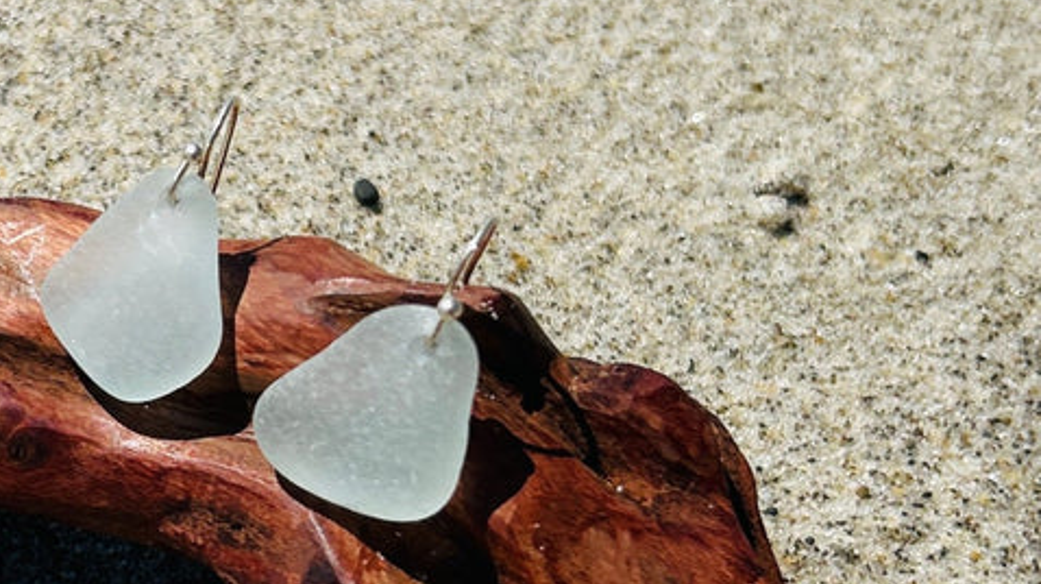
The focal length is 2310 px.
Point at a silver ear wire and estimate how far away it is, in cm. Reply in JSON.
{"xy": [462, 277], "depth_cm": 21.8}
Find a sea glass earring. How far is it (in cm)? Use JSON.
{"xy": [147, 280], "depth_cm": 21.9}
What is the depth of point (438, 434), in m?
0.21
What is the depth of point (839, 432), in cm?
26.6
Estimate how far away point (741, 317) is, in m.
0.28
